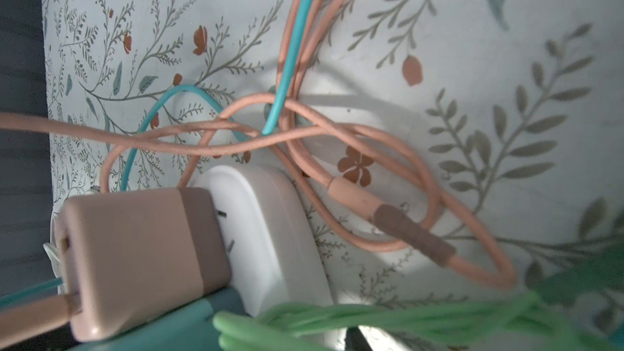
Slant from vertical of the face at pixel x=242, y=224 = 88°
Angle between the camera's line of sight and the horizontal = 57°
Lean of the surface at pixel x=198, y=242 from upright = 9°
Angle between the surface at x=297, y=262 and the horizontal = 79°
